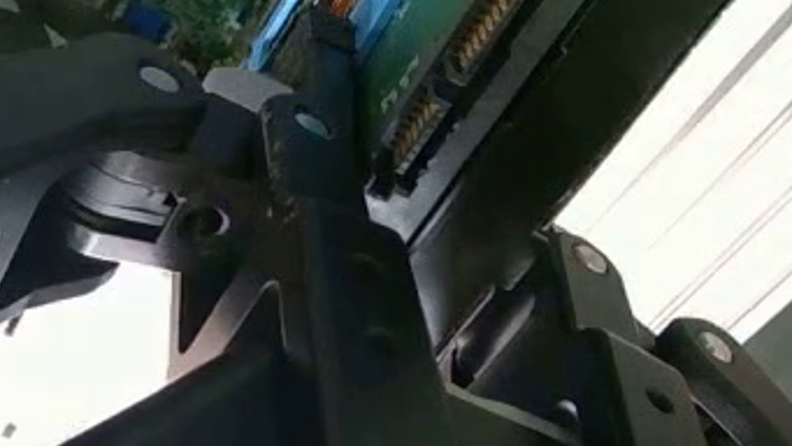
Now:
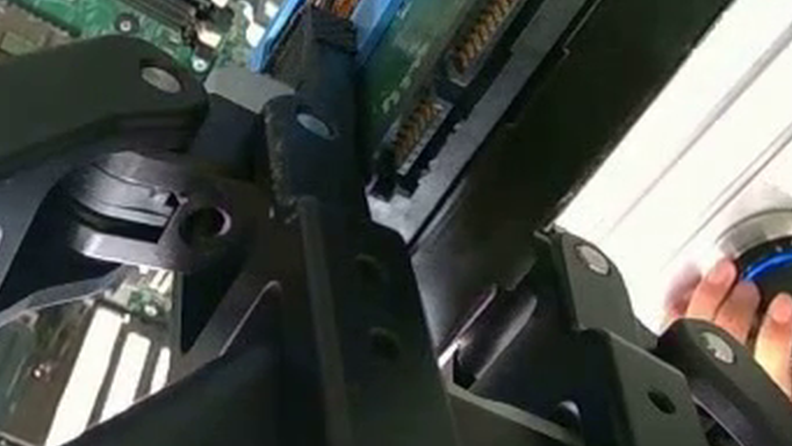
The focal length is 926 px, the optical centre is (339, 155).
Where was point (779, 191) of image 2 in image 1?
out of view
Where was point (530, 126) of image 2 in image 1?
moved
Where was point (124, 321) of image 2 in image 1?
hidden
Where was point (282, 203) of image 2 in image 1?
on the gripper
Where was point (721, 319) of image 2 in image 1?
out of view
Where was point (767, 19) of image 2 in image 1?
out of view
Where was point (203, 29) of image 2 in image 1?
out of view
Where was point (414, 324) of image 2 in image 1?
on the gripper
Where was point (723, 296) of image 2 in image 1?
out of view
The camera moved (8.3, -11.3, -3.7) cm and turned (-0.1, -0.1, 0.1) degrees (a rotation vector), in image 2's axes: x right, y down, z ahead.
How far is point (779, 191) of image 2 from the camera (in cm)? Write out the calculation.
Match in image 1: out of view, so can't triangulate
Estimated depth ≈ 48.9 cm
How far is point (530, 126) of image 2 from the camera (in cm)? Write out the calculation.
Match in image 1: it moved, so can't triangulate
Estimated depth ≈ 12.1 cm
